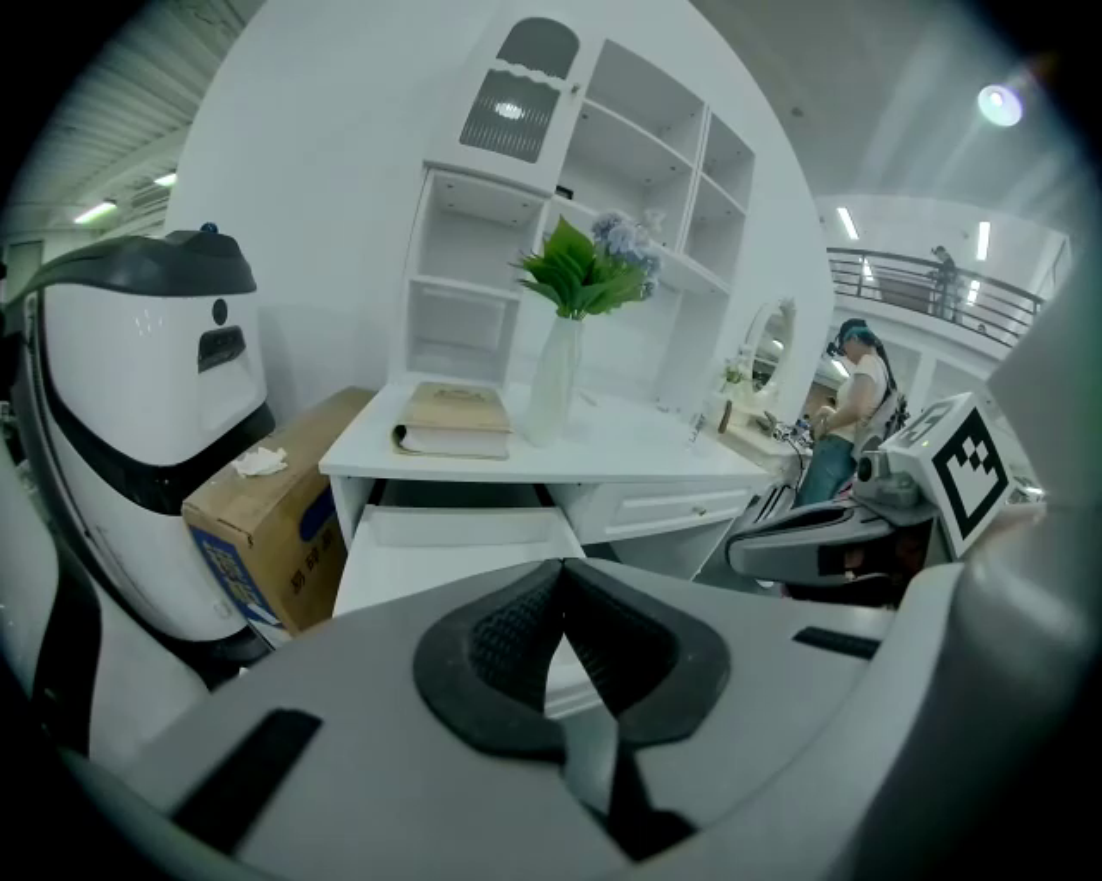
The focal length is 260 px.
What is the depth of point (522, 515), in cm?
46.1
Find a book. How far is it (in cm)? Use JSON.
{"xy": [445, 420], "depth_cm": 34.0}
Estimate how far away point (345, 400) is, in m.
0.604
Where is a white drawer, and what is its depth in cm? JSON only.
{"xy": [606, 511], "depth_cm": 45.9}
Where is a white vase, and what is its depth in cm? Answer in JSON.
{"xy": [557, 369], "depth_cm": 38.1}
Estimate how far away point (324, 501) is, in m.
0.385
